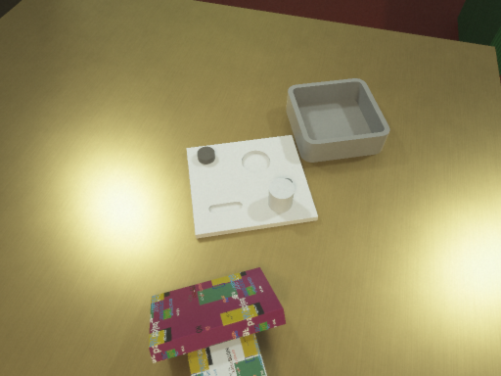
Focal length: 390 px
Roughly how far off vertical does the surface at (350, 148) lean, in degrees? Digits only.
0
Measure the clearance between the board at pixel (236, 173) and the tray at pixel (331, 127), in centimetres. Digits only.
0.5
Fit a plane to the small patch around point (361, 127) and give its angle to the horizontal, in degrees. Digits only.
0
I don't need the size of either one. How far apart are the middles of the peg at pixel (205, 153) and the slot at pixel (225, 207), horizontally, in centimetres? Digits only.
8.9
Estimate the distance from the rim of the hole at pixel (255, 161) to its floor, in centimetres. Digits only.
0.5
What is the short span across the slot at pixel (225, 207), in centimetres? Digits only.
1.3
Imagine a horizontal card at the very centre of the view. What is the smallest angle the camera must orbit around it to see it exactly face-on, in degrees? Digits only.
36
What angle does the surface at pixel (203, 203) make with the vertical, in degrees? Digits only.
90
